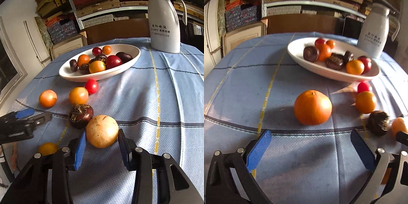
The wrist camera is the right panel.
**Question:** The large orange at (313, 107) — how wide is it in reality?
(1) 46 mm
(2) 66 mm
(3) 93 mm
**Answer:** (1)

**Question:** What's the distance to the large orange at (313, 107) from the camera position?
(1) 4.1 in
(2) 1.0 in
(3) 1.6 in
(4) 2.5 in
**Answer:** (1)

